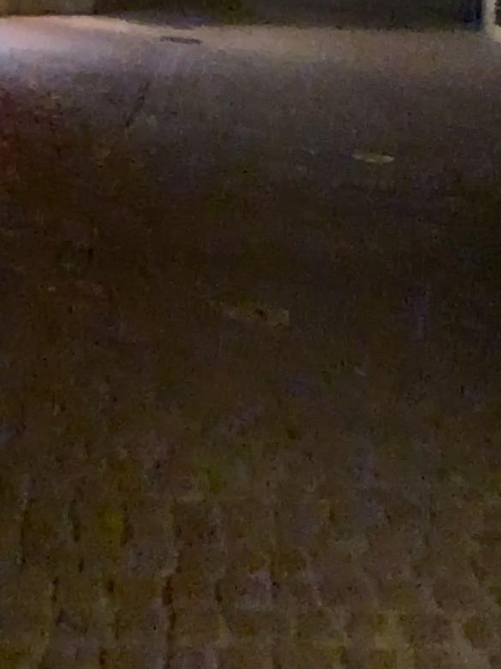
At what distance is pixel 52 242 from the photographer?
4798mm

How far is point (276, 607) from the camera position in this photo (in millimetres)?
2534

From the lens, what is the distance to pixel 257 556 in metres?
2.72

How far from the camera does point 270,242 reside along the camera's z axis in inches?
194

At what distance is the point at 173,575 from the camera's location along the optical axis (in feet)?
8.66

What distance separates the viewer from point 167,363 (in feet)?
12.3

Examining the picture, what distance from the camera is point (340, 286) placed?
4.47 meters

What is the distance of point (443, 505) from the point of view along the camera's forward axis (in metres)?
2.97
